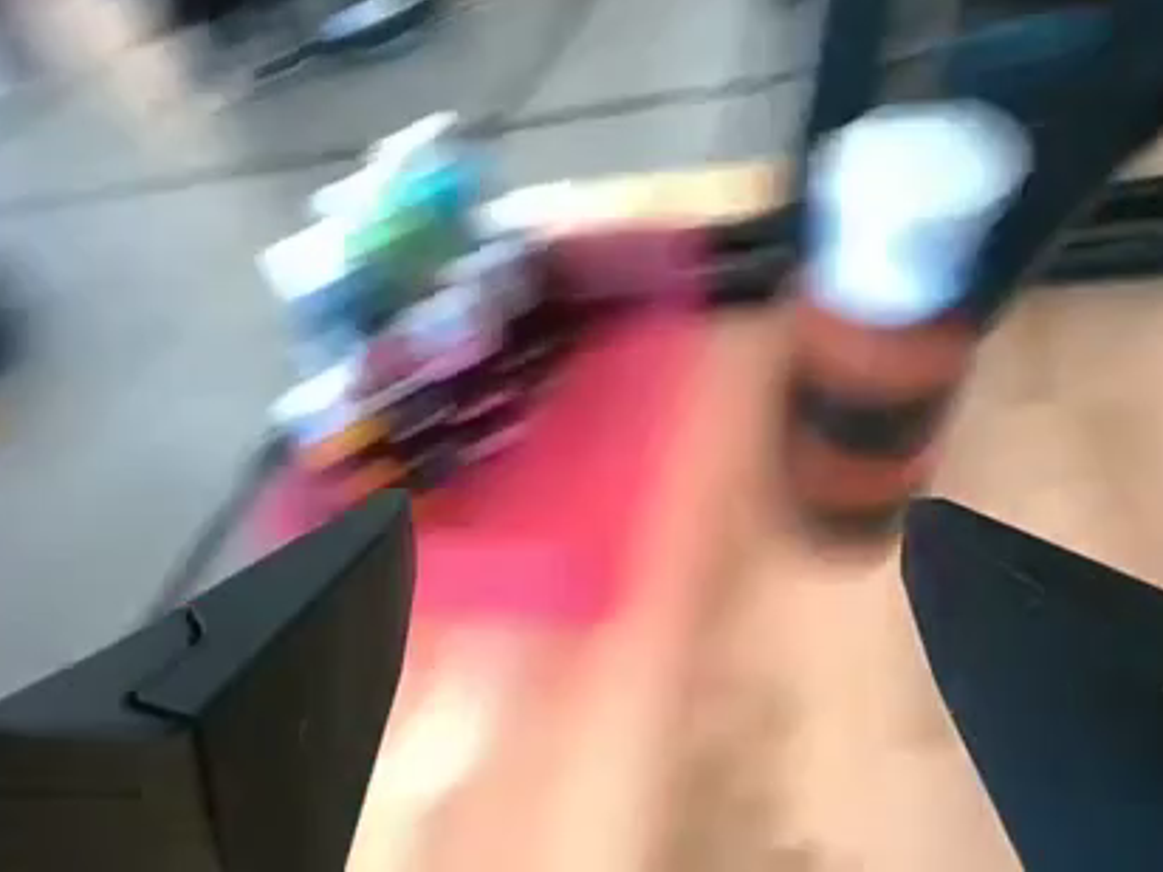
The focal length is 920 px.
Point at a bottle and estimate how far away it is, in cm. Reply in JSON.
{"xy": [924, 165], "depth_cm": 13.1}
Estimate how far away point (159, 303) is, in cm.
284.3
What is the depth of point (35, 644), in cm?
182.8
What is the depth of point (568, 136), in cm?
285.9
